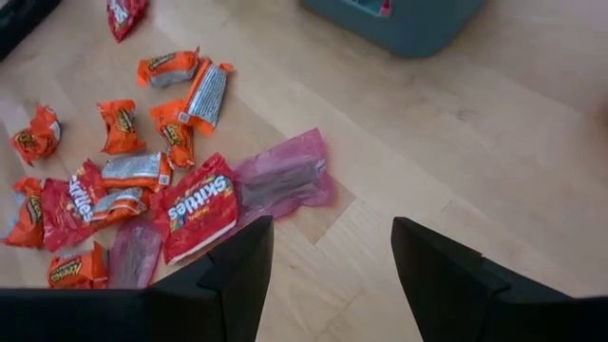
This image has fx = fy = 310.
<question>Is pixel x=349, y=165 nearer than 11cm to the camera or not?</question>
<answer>No.</answer>
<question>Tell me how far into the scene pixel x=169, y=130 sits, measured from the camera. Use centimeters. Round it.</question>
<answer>29cm.</answer>
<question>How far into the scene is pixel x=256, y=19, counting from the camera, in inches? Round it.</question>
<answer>13in.</answer>
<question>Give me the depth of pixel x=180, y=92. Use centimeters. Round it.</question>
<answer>33cm.</answer>
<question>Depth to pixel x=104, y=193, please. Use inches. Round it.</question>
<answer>12in.</answer>
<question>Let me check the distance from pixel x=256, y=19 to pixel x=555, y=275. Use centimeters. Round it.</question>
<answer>34cm.</answer>
